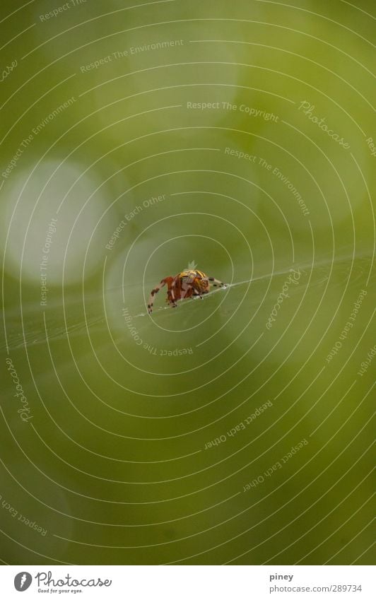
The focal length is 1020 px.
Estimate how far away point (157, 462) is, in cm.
29.3
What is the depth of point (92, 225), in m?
0.292
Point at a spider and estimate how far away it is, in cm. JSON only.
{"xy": [184, 287], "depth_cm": 29.0}
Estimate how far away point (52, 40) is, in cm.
29.3
